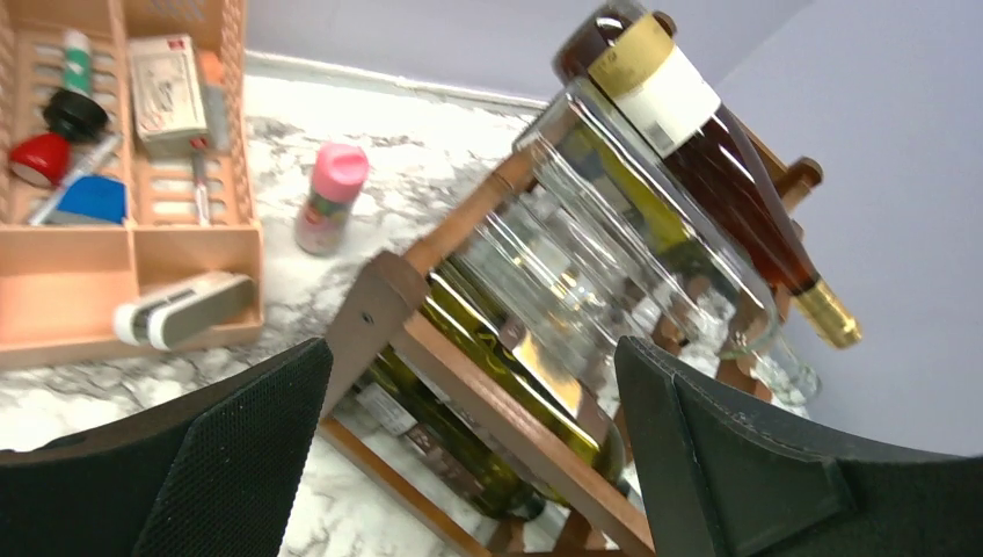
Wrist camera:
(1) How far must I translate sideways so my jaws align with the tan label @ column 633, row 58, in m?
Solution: Roughly 0.101 m right.
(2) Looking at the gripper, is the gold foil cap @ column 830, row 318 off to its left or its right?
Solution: Looks like right.
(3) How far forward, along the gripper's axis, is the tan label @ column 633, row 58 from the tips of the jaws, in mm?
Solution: Roughly 246 mm.
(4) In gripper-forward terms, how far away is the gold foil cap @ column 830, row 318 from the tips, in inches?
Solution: Still 5.8 in.
